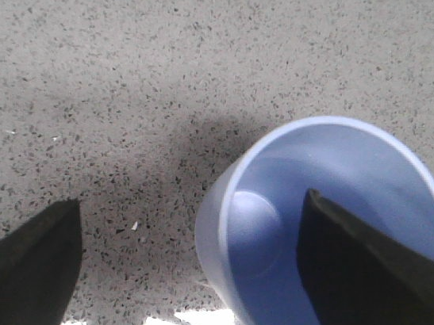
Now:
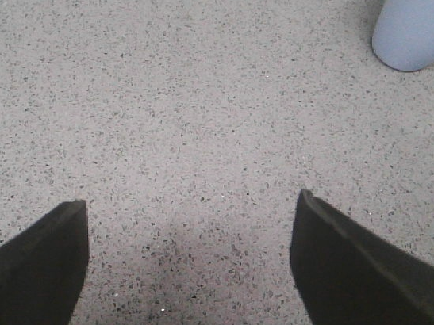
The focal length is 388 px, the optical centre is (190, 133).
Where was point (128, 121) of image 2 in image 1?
out of view
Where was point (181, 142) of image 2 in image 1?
out of view
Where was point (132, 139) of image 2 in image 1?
out of view
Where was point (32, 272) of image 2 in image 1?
on the gripper
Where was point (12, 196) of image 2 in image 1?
out of view
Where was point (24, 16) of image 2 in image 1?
out of view
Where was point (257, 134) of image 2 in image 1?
out of view
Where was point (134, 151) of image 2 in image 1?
out of view
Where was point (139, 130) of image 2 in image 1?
out of view
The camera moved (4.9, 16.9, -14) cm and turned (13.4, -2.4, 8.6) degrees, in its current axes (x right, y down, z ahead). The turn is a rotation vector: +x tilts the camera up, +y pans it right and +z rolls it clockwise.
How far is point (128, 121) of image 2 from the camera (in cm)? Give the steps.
Match in image 1: out of view, so can't triangulate
Depth by eye: about 30.4 cm
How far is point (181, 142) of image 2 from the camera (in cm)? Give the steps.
Match in image 1: out of view, so can't triangulate
Depth by eye: about 29.9 cm
